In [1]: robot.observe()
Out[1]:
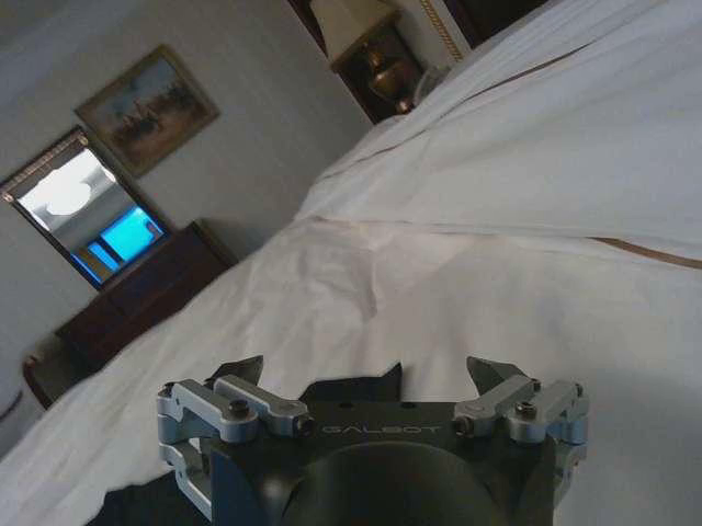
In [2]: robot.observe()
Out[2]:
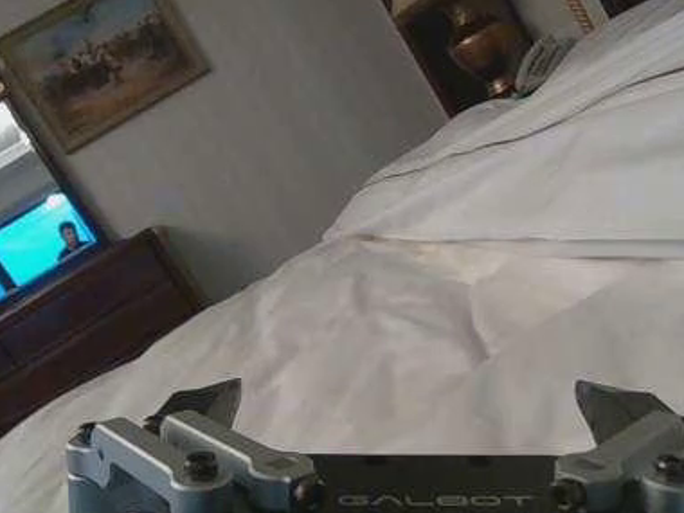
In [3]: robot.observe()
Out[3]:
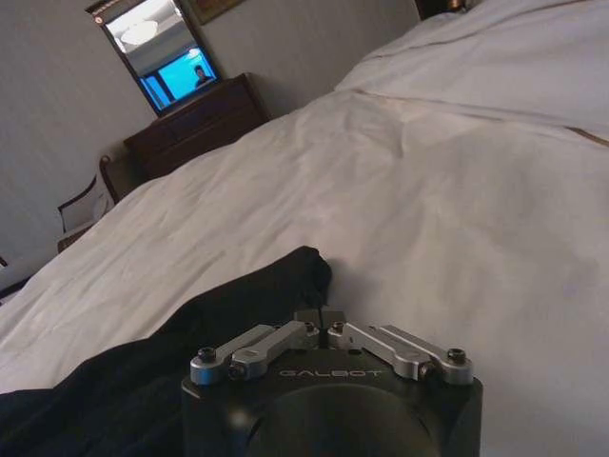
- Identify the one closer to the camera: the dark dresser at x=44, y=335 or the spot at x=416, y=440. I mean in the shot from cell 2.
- The spot at x=416, y=440.
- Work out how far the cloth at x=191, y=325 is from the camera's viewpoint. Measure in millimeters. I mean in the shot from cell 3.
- 381 mm.
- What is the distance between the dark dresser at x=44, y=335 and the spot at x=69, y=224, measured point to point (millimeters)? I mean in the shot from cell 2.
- 661 mm.
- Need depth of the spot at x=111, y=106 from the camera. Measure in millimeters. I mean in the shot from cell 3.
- 3406 mm.
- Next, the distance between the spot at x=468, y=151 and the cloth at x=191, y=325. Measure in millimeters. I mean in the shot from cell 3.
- 379 mm.
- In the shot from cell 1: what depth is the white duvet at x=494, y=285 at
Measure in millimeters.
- 320 mm.
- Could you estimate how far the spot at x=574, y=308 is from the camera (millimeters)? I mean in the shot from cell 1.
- 249 mm.
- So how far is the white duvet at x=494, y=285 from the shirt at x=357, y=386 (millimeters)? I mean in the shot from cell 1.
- 125 mm.
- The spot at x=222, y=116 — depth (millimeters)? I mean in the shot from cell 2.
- 3519 mm.
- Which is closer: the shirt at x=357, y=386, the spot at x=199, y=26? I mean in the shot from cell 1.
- The shirt at x=357, y=386.
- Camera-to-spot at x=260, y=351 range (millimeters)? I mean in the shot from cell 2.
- 866 mm.
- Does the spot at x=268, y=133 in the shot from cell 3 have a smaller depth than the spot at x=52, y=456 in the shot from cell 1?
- No.
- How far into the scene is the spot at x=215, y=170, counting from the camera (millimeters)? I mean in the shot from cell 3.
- 1176 mm.
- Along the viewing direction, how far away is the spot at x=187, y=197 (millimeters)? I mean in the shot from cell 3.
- 1001 mm.
